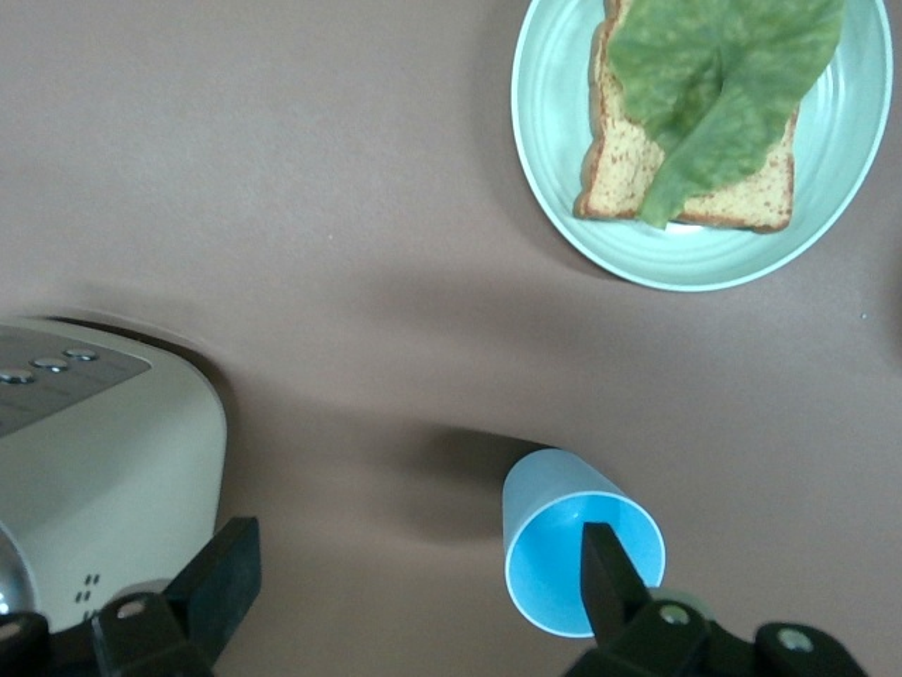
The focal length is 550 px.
<question>Sweeping across the image from its right edge, which of the toaster at (100, 466) or the blue cup at (555, 545) would the gripper draw level with first?</question>
<answer>the blue cup</answer>
<question>Which direction, right or left as seen by the camera, moves the blue cup at (555, 545) horizontally farther from the toaster at (100, 466)?</question>
<answer>right</answer>
<question>Would a depth camera at this viewpoint give the toaster at (100, 466) a greater depth reading than the blue cup at (555, 545)?</question>
<answer>no</answer>
